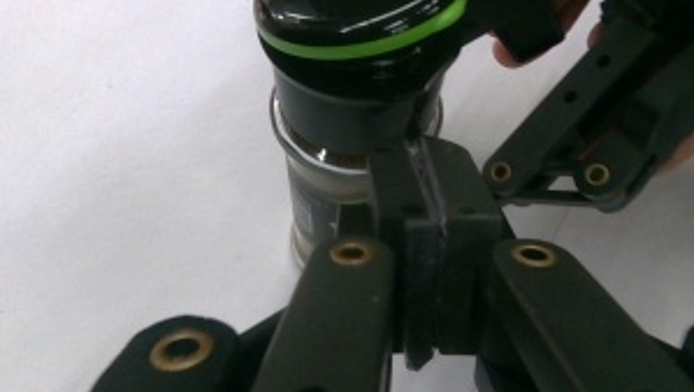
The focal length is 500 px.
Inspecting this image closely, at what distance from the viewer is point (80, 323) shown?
0.560 ft

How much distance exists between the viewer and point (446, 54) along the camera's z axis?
0.325 ft

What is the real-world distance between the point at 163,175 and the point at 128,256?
3.6 cm

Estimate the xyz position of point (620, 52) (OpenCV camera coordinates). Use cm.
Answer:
(6.0, -3.2, 10.8)

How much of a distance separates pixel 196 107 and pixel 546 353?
193 mm

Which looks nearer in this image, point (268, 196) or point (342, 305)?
point (342, 305)

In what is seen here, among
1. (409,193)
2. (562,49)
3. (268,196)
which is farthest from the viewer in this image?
(562,49)

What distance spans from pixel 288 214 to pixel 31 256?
0.300 feet

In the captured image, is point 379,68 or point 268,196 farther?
point 268,196

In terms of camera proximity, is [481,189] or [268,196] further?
[268,196]

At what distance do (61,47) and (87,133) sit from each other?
0.052 m

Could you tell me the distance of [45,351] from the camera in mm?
166

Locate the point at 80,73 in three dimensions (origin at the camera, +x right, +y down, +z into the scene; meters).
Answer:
(-0.115, -0.053, 0.228)

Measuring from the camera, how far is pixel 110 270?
181mm

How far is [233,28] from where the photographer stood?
9.69 inches

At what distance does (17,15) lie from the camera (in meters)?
0.244

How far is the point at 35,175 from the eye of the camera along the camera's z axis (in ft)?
0.658

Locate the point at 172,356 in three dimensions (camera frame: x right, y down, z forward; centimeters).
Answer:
(-2.2, 2.0, 6.4)

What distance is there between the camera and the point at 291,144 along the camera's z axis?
0.391 ft

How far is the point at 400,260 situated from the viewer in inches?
3.34

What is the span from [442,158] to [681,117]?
2.05 inches

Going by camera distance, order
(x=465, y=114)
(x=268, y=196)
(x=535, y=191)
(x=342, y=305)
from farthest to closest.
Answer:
(x=465, y=114) → (x=268, y=196) → (x=535, y=191) → (x=342, y=305)

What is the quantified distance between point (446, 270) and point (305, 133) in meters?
0.047
